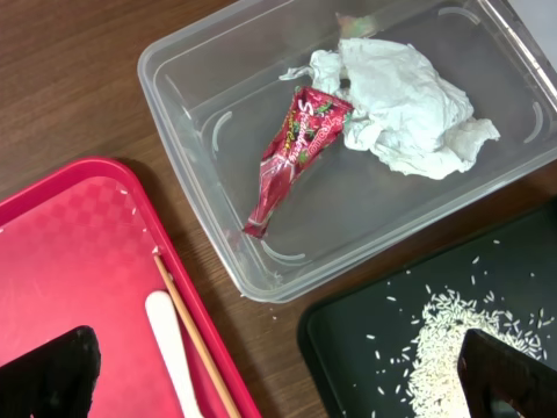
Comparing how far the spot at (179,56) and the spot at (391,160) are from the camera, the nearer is the spot at (179,56).
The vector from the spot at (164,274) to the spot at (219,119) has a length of 145 mm.
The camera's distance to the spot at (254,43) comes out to 290 mm.
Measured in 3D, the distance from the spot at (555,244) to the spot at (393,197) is 138 mm.
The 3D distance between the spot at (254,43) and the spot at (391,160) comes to 144 mm.
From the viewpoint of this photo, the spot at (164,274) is 315 mm away.
